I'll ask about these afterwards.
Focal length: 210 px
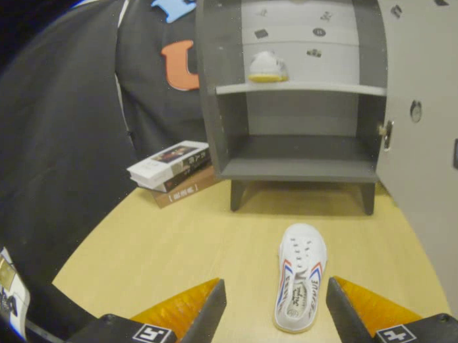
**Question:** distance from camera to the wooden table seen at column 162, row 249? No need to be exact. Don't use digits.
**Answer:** Forty-four centimetres

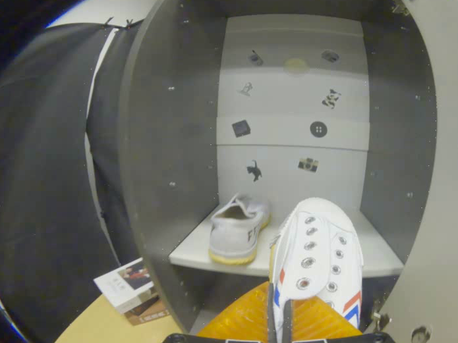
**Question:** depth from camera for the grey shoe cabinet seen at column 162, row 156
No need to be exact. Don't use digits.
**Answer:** Thirty centimetres

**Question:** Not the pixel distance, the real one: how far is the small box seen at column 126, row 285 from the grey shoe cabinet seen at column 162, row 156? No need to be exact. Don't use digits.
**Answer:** Forty-five centimetres

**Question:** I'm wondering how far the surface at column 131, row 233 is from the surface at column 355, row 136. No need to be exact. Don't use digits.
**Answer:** Eighty-nine centimetres

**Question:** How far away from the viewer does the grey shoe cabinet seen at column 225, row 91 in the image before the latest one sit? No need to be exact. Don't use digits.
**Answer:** Forty-two centimetres

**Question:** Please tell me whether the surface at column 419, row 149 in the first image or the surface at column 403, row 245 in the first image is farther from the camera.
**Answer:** The surface at column 403, row 245 in the first image

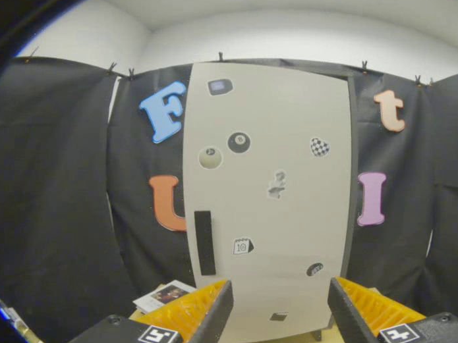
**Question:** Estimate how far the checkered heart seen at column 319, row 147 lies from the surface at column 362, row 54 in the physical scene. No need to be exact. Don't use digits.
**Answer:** One hundred eleven centimetres

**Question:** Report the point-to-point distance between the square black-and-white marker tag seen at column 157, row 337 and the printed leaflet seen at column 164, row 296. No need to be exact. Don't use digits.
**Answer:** Eighty-five centimetres

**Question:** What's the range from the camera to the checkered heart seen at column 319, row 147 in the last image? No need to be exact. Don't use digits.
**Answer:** Forty-two centimetres

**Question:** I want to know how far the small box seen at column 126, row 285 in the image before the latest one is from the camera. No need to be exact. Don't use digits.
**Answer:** Forty-six centimetres

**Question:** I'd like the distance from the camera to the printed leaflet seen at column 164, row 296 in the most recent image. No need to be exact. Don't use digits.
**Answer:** Seventy centimetres

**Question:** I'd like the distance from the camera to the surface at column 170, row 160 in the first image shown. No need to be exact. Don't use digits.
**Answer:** Sixty-four centimetres

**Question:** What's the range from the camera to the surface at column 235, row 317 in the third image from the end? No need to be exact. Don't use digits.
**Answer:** Twenty-five centimetres

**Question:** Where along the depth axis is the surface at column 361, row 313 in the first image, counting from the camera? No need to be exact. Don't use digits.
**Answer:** Seven centimetres

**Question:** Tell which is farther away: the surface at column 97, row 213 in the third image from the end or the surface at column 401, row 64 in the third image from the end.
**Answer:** The surface at column 97, row 213 in the third image from the end

